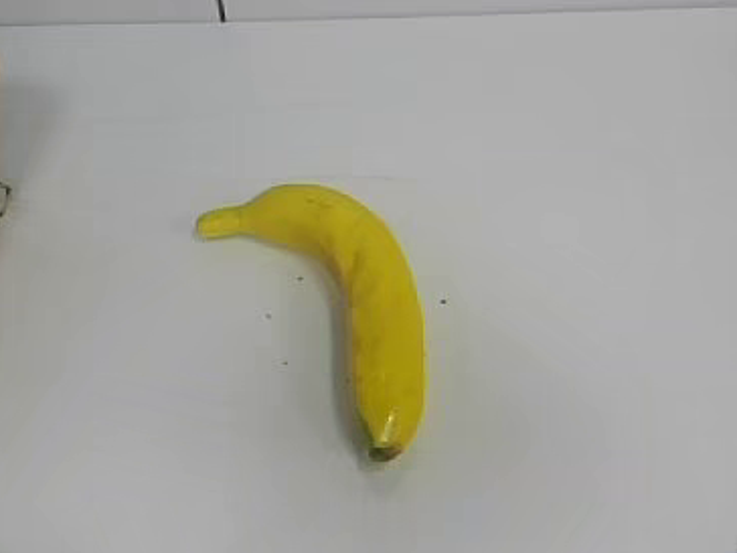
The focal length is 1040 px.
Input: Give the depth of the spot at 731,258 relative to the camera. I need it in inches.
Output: 20.4 inches
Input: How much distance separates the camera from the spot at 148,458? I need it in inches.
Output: 17.2 inches
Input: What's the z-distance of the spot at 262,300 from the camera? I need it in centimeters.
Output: 50.7 centimeters
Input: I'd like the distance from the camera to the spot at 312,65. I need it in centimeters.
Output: 67.0 centimeters
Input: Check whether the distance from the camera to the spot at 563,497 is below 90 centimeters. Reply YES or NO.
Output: YES
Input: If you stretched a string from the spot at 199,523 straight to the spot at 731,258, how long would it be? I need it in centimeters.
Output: 28.9 centimeters
